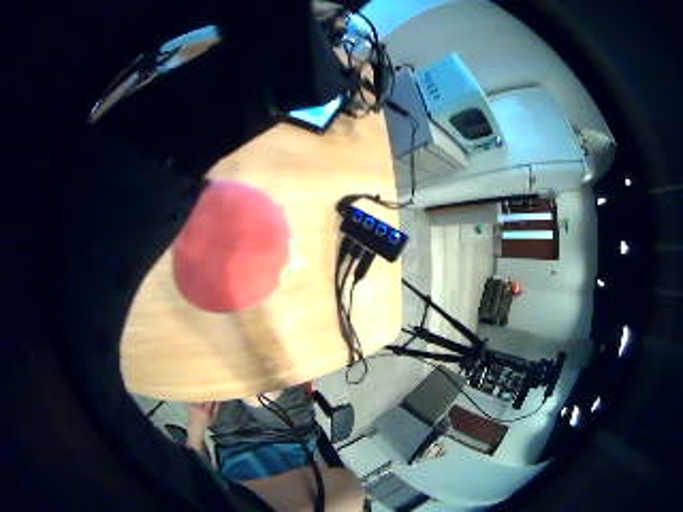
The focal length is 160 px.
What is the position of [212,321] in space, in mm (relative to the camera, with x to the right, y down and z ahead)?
(-172, 95, 155)

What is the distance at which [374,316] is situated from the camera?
277mm

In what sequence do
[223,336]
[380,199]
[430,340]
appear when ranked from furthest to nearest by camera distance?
1. [430,340]
2. [380,199]
3. [223,336]

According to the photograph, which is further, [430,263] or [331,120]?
[430,263]

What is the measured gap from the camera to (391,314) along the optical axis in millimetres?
298

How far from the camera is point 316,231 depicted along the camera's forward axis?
0.754 feet

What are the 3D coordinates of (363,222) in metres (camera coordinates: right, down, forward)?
(0.022, -0.030, 0.203)

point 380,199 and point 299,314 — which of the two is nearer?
point 299,314

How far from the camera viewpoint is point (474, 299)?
1.879 m

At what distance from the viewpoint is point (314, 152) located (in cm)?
22.7

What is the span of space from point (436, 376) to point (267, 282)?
2.429m

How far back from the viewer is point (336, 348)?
0.793ft

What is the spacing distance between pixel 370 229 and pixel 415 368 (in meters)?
1.932

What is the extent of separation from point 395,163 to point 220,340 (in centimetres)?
91.6

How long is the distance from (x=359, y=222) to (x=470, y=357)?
0.636 m

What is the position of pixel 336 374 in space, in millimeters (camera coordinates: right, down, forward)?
(-76, 931, 975)

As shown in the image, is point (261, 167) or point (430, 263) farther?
point (430, 263)

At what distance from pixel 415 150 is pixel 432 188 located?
47.1cm

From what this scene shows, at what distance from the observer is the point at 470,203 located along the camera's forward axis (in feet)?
3.422

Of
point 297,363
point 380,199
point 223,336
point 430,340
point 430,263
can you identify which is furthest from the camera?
point 430,263

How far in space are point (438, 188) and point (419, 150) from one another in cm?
43.6

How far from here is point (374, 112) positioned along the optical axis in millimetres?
179

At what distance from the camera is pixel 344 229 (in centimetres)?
21.5
